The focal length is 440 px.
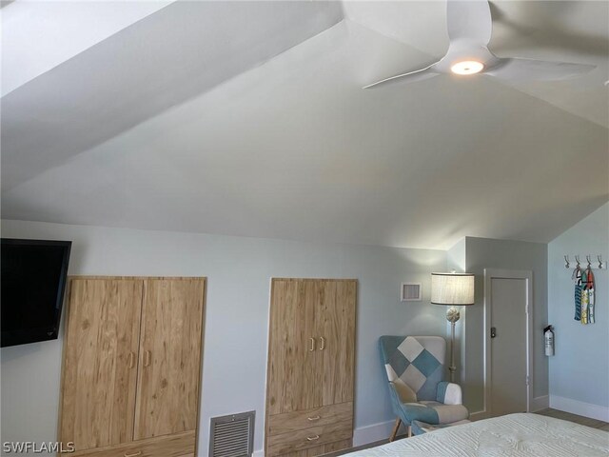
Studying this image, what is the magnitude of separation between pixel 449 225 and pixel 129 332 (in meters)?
3.05

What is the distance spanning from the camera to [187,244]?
10.6 ft

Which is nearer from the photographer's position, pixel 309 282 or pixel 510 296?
pixel 309 282

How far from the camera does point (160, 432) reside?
3055 mm

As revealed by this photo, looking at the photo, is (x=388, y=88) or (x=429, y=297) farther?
(x=429, y=297)

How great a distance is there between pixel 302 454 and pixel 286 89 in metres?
2.98

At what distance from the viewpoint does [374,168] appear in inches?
124

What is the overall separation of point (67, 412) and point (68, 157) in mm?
1595

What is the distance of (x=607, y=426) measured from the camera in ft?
15.4

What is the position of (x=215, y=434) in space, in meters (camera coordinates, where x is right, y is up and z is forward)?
(-0.67, -1.56, 3.30)

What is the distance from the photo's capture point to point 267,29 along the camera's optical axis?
1828 mm

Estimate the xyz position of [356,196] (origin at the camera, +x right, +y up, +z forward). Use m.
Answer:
(0.41, 0.25, 3.44)

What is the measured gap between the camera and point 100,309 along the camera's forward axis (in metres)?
2.85

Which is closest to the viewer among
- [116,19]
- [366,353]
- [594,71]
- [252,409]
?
[116,19]

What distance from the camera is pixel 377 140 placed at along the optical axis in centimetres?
290

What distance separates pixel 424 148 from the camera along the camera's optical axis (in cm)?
312

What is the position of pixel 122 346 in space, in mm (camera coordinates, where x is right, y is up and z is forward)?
(-1219, -786, 2914)

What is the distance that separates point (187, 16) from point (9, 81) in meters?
0.71

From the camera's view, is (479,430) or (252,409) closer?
(479,430)

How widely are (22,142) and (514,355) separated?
17.0 feet

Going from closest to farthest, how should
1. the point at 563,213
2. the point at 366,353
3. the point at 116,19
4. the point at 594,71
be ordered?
1. the point at 116,19
2. the point at 594,71
3. the point at 366,353
4. the point at 563,213

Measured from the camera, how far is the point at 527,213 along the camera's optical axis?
465cm

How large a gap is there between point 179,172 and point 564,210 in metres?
4.31
